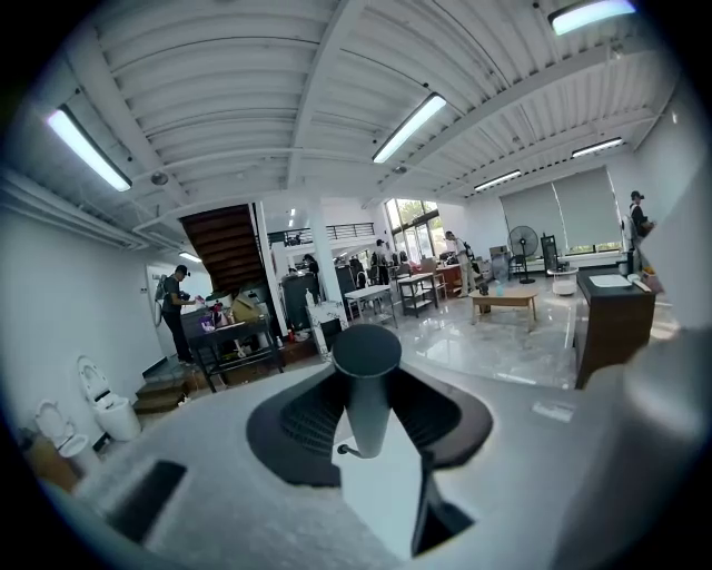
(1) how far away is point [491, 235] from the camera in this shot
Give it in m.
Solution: Approximately 4.625 meters.
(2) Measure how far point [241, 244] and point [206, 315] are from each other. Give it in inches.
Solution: ~68.0 inches
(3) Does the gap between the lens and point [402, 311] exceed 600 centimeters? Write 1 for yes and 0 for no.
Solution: 0
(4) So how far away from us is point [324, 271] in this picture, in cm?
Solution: I'd say 266.7 centimeters.
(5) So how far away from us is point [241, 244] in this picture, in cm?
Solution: That's 300.2 centimeters.
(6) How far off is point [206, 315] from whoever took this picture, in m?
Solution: The depth is 1.847 meters.
